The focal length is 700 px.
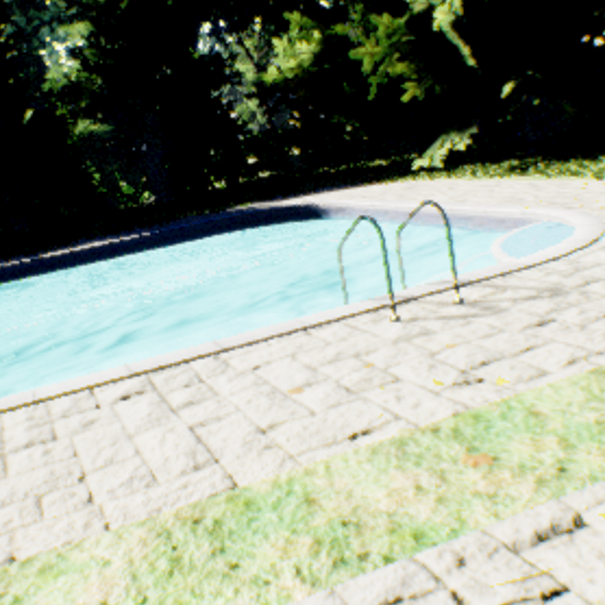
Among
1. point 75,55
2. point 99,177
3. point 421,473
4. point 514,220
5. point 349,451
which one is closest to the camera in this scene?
point 421,473

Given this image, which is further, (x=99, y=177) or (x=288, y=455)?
(x=99, y=177)

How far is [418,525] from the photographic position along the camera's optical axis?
338 centimetres

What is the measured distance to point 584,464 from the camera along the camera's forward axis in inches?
147

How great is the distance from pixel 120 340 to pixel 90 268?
70.6 inches

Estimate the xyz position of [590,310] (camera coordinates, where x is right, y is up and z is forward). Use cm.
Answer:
(223, -2, 600)

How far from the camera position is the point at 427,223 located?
13.1 meters

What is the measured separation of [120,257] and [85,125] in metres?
10.4

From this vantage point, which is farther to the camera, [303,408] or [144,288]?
[144,288]

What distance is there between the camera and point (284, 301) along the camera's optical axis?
1615 centimetres

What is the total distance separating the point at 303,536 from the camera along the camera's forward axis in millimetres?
3393

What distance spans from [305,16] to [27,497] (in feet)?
64.1

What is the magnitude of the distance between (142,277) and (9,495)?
12101 mm

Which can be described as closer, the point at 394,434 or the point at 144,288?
the point at 394,434

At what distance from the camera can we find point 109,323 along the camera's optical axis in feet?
51.7

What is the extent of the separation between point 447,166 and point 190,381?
49.9ft

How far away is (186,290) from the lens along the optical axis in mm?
16440

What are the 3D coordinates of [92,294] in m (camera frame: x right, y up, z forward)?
(-4.86, 0.19, 15.47)

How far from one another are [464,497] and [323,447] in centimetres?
93

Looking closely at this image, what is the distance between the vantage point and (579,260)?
7611mm

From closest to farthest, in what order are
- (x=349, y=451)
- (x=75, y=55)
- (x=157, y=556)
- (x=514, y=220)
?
1. (x=157, y=556)
2. (x=349, y=451)
3. (x=514, y=220)
4. (x=75, y=55)

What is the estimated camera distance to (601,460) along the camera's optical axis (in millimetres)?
3761

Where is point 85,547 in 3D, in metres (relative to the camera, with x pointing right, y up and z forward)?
(-1.10, -1.21, 3.49)
